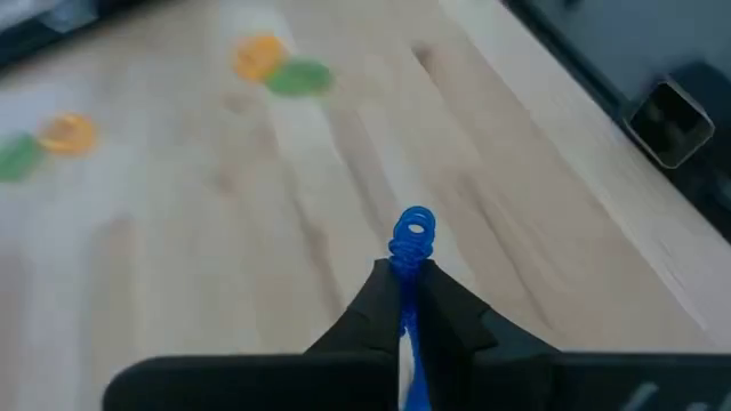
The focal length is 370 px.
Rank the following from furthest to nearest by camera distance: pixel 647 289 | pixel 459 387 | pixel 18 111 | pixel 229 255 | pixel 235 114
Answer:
pixel 18 111
pixel 235 114
pixel 229 255
pixel 647 289
pixel 459 387

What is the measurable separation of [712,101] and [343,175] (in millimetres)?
222

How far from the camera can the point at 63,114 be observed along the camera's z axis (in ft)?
1.299

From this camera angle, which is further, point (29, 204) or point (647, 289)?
point (29, 204)

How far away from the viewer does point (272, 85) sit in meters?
0.341

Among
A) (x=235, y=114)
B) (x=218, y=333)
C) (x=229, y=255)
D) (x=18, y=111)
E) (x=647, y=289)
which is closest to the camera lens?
(x=647, y=289)

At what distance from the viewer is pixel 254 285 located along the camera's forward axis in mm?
261

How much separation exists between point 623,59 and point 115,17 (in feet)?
1.773

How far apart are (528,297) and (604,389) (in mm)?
200

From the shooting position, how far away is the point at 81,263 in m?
0.305

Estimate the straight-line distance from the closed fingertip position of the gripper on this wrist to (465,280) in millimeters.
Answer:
133

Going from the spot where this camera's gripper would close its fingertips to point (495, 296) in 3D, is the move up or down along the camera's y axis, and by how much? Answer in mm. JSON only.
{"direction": "down", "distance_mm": 33}

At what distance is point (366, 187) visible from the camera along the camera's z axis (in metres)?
0.274

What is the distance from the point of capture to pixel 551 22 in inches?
11.76

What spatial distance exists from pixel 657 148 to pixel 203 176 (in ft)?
1.085

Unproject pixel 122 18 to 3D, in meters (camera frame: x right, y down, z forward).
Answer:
(-0.301, -0.234, 0.449)

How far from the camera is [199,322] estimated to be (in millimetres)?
259

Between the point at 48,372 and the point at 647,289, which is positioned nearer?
the point at 647,289

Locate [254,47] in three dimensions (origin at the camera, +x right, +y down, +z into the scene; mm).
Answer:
(-114, -162, 368)

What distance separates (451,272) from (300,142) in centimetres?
16.1

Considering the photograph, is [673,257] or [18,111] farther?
[18,111]

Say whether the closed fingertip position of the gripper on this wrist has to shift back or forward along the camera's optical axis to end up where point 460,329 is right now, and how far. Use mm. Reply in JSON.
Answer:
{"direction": "back", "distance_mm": 44}

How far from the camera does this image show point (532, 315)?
0.701 feet

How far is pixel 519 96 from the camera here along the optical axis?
0.278 meters

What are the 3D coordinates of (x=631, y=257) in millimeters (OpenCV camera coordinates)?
(154, 28, 215)

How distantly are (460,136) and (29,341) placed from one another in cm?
36.6

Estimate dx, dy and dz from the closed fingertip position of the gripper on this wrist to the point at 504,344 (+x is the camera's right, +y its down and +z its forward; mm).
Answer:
(12, 3, -50)
